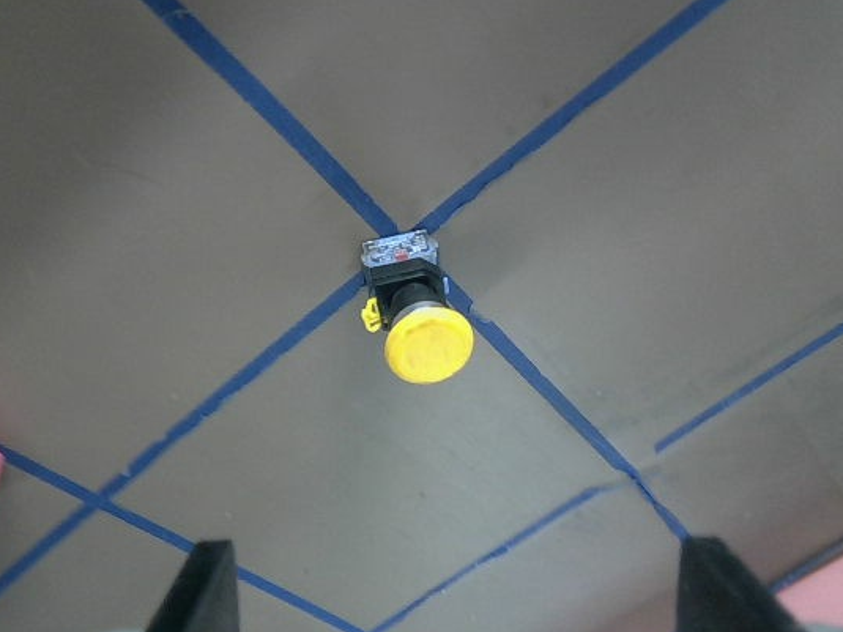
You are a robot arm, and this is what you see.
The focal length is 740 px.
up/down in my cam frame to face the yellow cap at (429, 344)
Up
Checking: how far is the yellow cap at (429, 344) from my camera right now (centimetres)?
~30.2 centimetres
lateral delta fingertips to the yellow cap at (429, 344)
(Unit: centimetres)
Left by 0.3 centimetres
